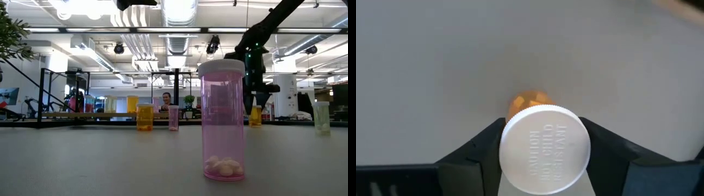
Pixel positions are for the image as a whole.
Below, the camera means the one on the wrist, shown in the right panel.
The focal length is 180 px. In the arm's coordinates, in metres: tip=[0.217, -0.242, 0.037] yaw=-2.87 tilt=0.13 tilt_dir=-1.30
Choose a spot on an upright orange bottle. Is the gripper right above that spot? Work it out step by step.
Upright orange bottle: pixel (544, 148)
Spot straight below the gripper: (546, 128)
Gap right in the picture ≈ -0.004 m
Gap up in the picture ≈ 0.002 m
Picture right, in the arm's axes = (cos(yaw), sin(yaw)) = (cos(-2.87), sin(-2.87)) = (-0.963, -0.268)
Picture up, in the arm's axes = (-sin(yaw), cos(yaw)) = (0.268, -0.963)
Move = gap right × picture right + gap up × picture up = -0.004 × (-0.963, -0.268) + 0.002 × (0.268, -0.963) = (0.004, -0.001) m
Target = tip + move = (0.217, -0.242) + (0.004, -0.001) = (0.221, -0.243) m
Length of the move = √(0.004² + (-0.001)²) = 0.004 m
Lined up (within 0.02 m)? 0.004 < 0.02, so yes
